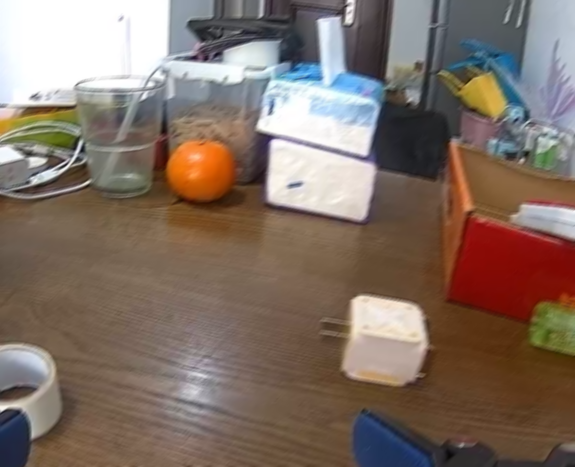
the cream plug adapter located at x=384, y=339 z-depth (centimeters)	26.5
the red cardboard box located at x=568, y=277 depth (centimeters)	33.0
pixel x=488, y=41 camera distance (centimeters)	273.3
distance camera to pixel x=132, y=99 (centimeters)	43.0
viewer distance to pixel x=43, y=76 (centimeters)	270.7
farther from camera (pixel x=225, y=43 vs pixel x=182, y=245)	pixel x=225, y=43
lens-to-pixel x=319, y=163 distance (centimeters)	45.8
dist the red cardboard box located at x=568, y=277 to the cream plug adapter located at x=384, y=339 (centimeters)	17.0
